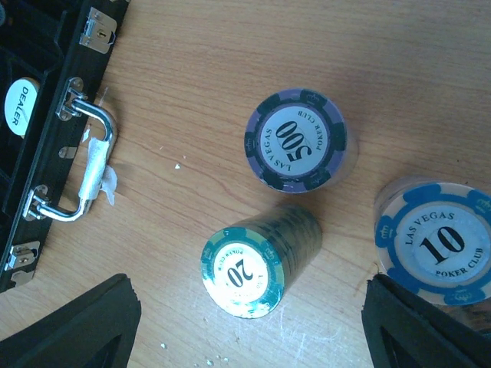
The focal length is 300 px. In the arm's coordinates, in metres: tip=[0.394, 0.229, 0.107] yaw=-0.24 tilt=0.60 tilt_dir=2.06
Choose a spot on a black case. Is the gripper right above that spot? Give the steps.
Black case: pixel (43, 49)
Going straight down, the gripper lands at: (277, 267)
Gap right in the image ≈ -0.233 m
Gap up in the image ≈ 0.147 m
Image right, in the arm's axes = (cos(yaw), sin(yaw)) = (cos(-0.24), sin(-0.24)) = (0.971, -0.238)
Image up, in the arm's axes = (-sin(yaw), cos(yaw)) = (0.238, 0.971)
Move = gap right · image right + gap up · image up = -0.233 · (0.971, -0.238) + 0.147 · (0.238, 0.971) = (-0.191, 0.198) m
Goal = tip + move = (0.394, 0.229) + (-0.191, 0.198) = (0.203, 0.427) m
Length of the move = √((-0.191)² + 0.198²) = 0.275 m
Lined up (within 0.02 m)? 0.275 ≥ 0.02, so no
